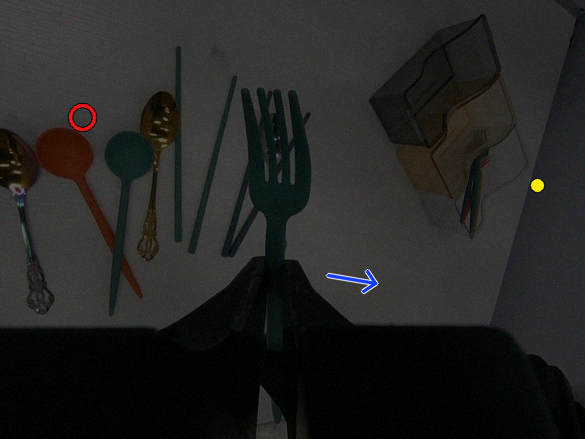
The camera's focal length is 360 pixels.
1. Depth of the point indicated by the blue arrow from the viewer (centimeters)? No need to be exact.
Roughly 52 cm.
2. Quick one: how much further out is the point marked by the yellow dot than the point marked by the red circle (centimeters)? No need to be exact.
38 cm behind.
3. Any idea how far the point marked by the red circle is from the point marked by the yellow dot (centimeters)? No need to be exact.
Straight line: 76 cm.
